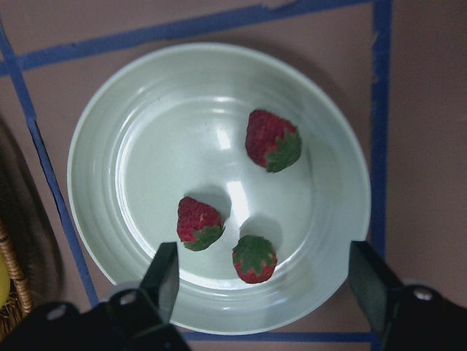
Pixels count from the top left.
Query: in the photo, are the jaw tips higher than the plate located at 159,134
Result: no
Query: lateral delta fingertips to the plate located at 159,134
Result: 7.1 cm to the left
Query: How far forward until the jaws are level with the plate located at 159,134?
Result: 9.7 cm
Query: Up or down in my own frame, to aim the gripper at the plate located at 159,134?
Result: up
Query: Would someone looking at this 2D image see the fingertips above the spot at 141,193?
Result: no
